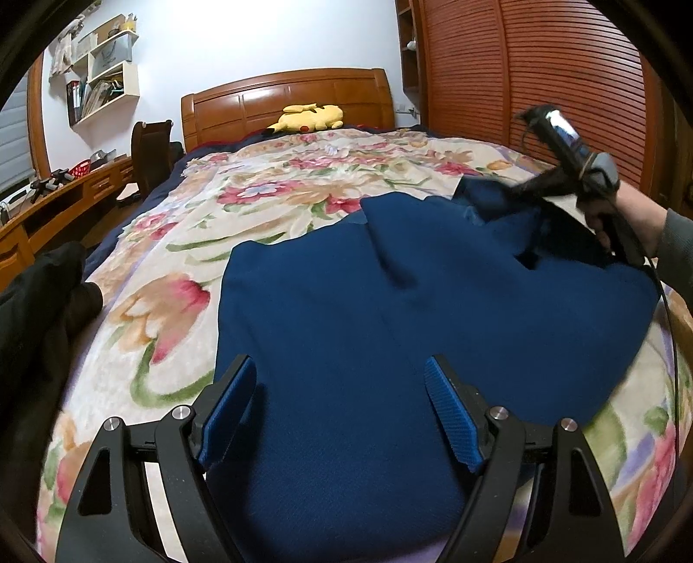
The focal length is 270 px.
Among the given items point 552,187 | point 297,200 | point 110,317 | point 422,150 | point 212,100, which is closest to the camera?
point 552,187

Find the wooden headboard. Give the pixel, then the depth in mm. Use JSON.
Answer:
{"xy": [285, 95], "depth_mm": 1392}

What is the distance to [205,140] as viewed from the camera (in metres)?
1.386

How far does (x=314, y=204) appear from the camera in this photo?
464mm

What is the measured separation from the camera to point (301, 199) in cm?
49.1

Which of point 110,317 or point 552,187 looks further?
point 110,317

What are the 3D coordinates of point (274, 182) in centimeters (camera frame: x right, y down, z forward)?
(-16.7, -28.4, 64.0)

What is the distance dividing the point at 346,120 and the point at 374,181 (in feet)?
4.485

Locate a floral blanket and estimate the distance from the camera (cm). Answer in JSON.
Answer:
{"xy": [260, 191], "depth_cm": 57.2}

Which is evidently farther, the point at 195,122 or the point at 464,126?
the point at 195,122

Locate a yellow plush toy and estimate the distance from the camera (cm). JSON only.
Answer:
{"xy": [309, 117], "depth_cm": 134.2}

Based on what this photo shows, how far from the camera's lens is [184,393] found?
170mm

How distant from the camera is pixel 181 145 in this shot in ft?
4.522

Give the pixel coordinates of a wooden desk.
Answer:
(53,197)

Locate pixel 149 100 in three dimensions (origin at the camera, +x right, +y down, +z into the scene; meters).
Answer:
(-1.337, -1.350, 1.147)

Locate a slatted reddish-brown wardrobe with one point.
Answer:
[541, 77]

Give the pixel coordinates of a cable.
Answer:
(668, 312)

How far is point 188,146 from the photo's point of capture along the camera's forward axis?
54.05 inches

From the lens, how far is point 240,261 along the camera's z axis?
277mm

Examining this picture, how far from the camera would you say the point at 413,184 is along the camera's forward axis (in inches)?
20.75

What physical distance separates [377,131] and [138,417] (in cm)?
177.9

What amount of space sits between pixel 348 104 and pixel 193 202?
145.3 centimetres

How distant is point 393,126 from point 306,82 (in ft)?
2.317
